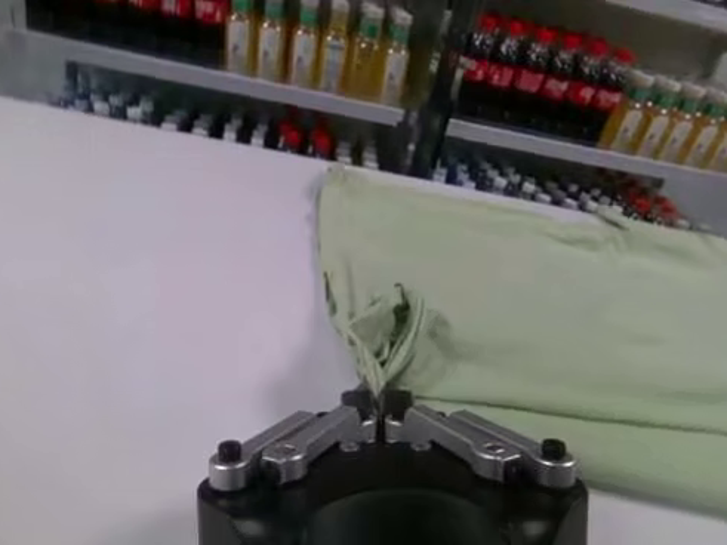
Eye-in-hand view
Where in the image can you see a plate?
Plate not visible.
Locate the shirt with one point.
(582, 311)
